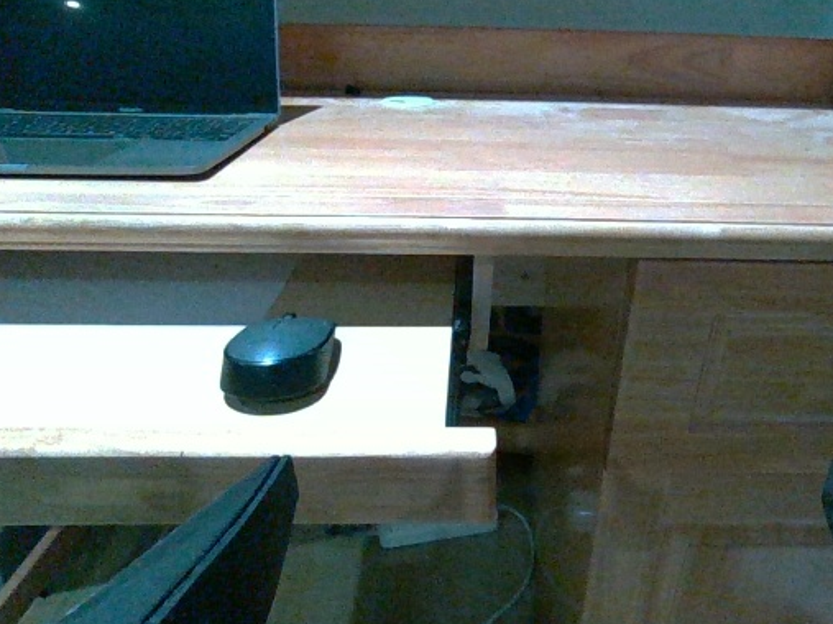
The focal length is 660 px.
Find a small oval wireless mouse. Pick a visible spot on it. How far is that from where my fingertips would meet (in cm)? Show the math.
Where the fingertips would meet: pixel (543, 476), depth ≈ 10.0 cm
Small oval wireless mouse: pixel (281, 358), depth ≈ 35.7 cm
Forward = object depth - fingertip depth = 35.7 - 10.0 = 25.7 cm
Right of the fingertips ≈ -12.2 cm
Down from the fingertips ≈ -0.7 cm
Distance = sqrt(forward^2 + right^2 + down^2) = sqrt(25.7^2 + (-12.2)^2 + (-0.7)^2) = 28.5 cm
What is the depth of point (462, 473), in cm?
31.7
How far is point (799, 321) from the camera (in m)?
0.458
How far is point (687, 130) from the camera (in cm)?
67.9
